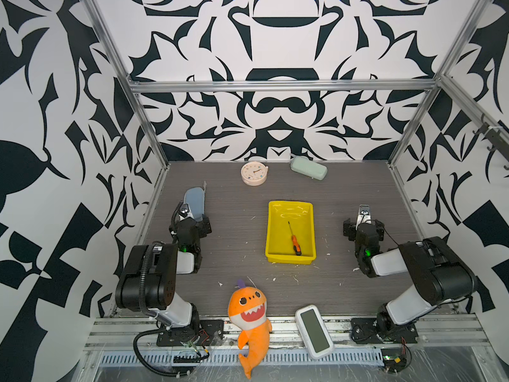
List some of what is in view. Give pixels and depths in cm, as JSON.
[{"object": "orange shark plush toy", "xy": [247, 307], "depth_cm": 72.1}, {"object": "white digital clock", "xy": [318, 341], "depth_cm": 69.9}, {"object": "green pencil case", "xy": [317, 170], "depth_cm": 116.7}, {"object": "black corrugated cable", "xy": [135, 341], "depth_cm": 66.4}]
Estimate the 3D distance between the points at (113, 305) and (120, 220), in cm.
30.3
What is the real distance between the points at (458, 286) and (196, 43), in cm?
100.7
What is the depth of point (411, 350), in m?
0.714
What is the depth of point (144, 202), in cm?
110.1
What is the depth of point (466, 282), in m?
0.465
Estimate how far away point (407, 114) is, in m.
1.064
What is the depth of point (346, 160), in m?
1.276
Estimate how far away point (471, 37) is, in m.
0.809
